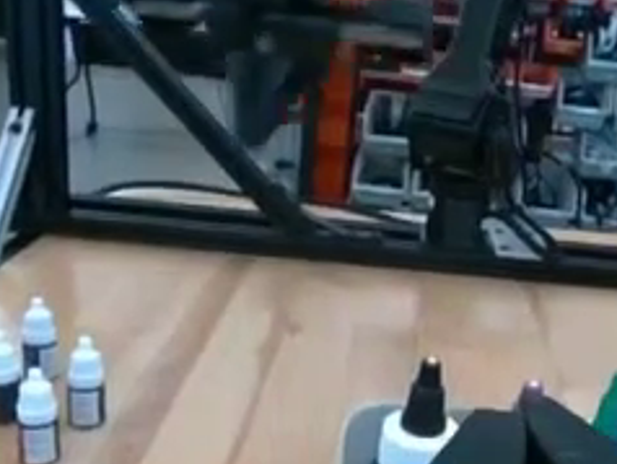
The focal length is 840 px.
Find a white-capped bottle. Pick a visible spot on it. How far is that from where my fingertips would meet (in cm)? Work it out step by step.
Where the fingertips would meet: pixel (519, 427), depth: about 10.9 cm
White-capped bottle: pixel (84, 384), depth: about 43.4 cm
Forward = object depth - fingertip depth = 43.4 - 10.9 = 32.5 cm
Right of the fingertips: about -19.4 cm
Down from the fingertips: about 3.4 cm
Straight-line distance = sqrt(forward^2 + right^2 + down^2) = sqrt(32.5^2 + (-19.4)^2 + 3.4^2) = 38.0 cm
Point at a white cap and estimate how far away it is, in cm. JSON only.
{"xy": [37, 405], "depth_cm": 39.8}
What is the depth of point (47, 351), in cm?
48.2
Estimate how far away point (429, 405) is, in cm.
29.2
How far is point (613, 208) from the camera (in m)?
2.394
